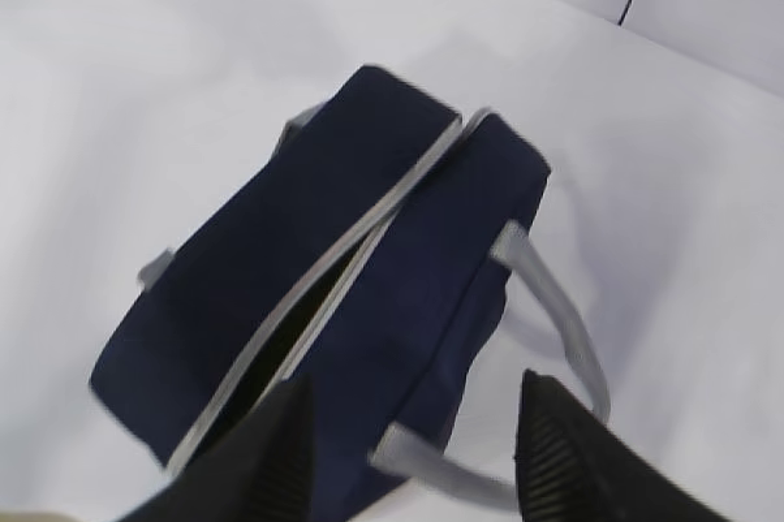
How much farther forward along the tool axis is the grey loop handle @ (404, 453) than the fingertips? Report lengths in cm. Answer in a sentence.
Looking down the gripper's axis, the fingertips are behind the grey loop handle @ (404, 453) by 11.6 centimeters.
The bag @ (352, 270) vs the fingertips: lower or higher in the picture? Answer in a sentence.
The bag @ (352, 270) is higher in the picture.
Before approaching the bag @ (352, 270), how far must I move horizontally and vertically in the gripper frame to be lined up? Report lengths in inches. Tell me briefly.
It's 0.9 inches left and 1.3 inches down.
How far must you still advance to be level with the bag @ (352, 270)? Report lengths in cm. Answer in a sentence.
Depth-wise, along the approach, the bag @ (352, 270) lies in front of the fingers by 15.4 centimeters.
